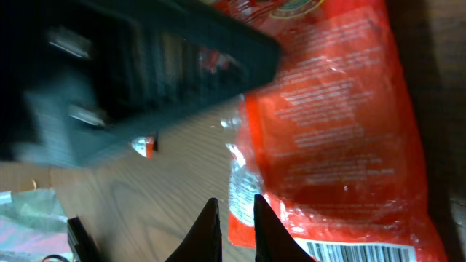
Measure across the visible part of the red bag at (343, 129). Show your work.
True span: about 7.3 cm
Edge pixels: (238, 135), (416, 126)
Span in the image = sqrt((416 - 238)^2 + (135 - 126)^2) = 178 px
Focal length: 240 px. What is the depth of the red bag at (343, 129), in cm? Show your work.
Depth = focal length * true span / span in the image = 240 * 7.3 / 178 = 9.8 cm
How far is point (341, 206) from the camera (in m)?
0.094
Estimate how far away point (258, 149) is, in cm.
11.2
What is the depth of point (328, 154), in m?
0.096
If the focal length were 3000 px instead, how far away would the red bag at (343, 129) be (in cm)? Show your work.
Depth = focal length * true span / span in the image = 3000 * 7.3 / 178 = 123.0 cm
